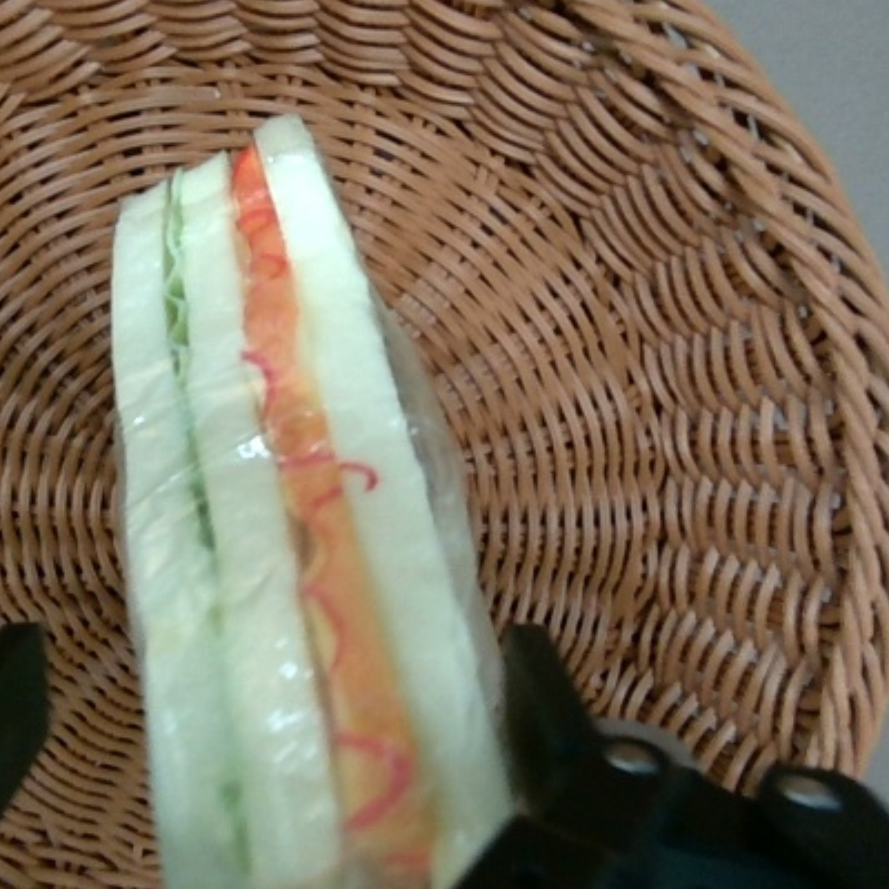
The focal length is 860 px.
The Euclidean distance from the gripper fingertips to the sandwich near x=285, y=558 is 1.8 in.
